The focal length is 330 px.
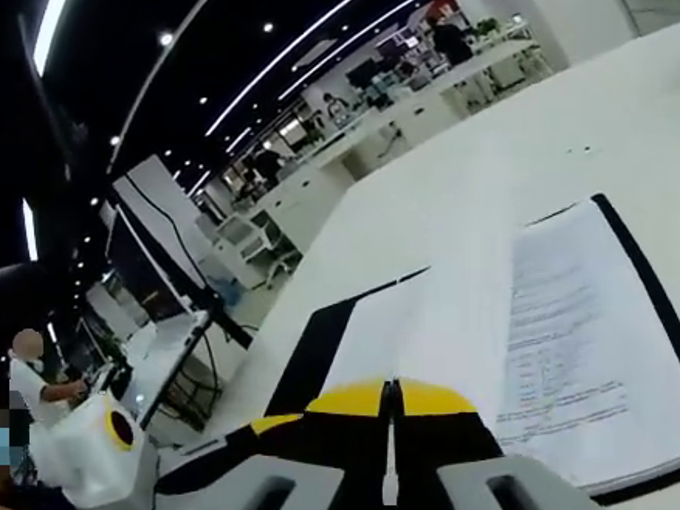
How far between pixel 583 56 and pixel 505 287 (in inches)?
103.54

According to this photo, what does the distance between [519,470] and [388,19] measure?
6.839 m

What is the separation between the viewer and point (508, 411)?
194 mm

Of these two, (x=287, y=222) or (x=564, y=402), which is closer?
(x=564, y=402)

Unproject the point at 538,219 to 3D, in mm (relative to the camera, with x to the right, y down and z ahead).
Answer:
(240, -42, 345)

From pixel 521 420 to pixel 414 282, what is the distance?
25.8 centimetres

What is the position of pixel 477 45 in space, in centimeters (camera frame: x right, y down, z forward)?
(191.1, -305.8, 373.9)

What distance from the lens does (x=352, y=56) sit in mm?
5433

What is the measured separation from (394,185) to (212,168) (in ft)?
18.449

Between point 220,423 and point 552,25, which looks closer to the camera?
point 220,423

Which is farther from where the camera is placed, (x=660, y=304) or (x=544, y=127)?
(x=544, y=127)

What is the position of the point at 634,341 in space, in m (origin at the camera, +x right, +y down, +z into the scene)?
(0.198, 0.064, 0.150)

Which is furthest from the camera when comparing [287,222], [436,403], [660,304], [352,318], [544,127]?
[287,222]

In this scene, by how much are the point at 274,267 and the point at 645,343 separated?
347.5cm

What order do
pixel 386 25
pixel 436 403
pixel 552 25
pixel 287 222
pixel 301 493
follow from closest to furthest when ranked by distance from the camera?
pixel 301 493 → pixel 436 403 → pixel 552 25 → pixel 287 222 → pixel 386 25

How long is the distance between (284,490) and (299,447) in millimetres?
15

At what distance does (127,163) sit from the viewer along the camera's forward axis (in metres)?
4.203

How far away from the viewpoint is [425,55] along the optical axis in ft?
13.527

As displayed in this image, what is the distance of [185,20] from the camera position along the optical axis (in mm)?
2181

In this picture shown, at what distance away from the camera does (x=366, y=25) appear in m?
5.195

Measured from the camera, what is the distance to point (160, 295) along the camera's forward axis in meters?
0.566

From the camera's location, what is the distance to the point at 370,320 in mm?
433

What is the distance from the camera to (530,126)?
1.858ft
